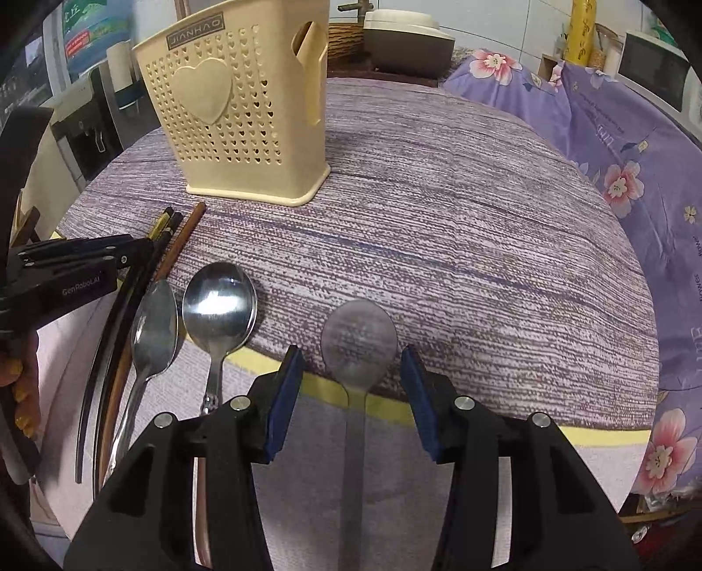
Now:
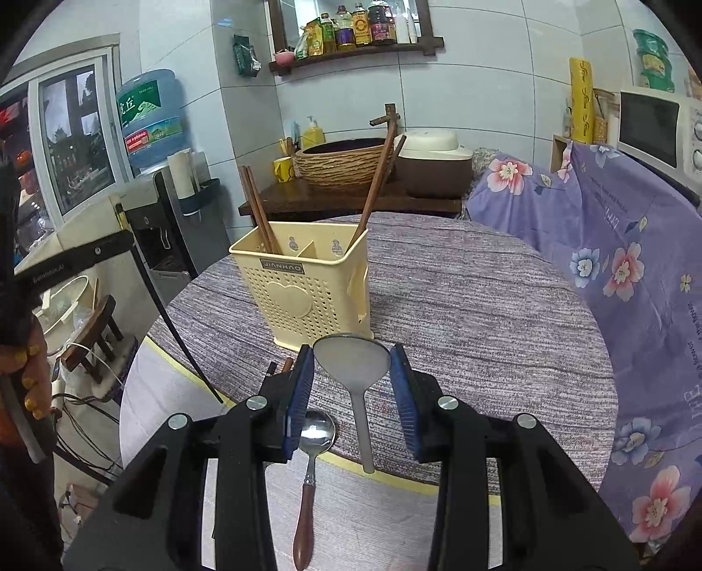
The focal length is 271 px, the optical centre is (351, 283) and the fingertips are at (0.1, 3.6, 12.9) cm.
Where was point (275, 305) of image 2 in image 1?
[182, 116]
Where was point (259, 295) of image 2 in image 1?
[162, 107]
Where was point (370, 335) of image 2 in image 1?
[326, 167]
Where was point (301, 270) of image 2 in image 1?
[220, 23]
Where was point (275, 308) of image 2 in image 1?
[182, 121]
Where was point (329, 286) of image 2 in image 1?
[260, 35]
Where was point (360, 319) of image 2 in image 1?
[310, 126]
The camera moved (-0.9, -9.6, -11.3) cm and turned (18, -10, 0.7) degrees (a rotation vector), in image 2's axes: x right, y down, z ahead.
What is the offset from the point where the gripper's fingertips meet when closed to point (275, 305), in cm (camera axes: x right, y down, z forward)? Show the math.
Match in image 1: (182, 116)
Lens distortion: too large to triangulate
Depth by eye ≈ 30.7 cm
Right of the camera ≈ -9.0 cm
Down from the camera ≈ 2.6 cm
From the fingertips = (right, down, depth) - fingertips = (-9.0, 2.6, 30.7) - (0.1, 3.6, 12.9) = (-9.1, -1.0, 17.8) cm
Would the fingertips close on that exact spot? no
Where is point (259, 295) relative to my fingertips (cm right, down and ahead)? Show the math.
Match in image 1: (162, 107)
Lens distortion: too large to triangulate
Depth by eye ≈ 30.7 cm
Right of the camera ≈ -11.0 cm
Down from the camera ≈ 1.5 cm
From the fingertips = (right, down, depth) - fingertips = (-11.0, 1.5, 30.7) - (0.1, 3.6, 12.9) = (-11.1, -2.1, 17.8) cm
Would the fingertips close on that exact spot? no
